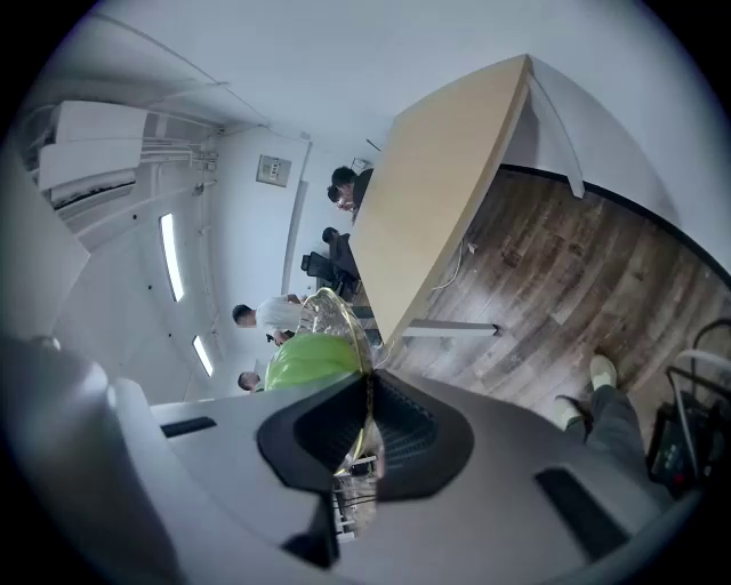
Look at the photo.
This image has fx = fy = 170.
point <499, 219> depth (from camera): 92.3 cm
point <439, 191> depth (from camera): 44.4 cm
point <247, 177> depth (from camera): 231.9 cm
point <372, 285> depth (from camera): 78.2 cm
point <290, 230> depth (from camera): 309.7 cm
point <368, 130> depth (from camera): 133.4 cm
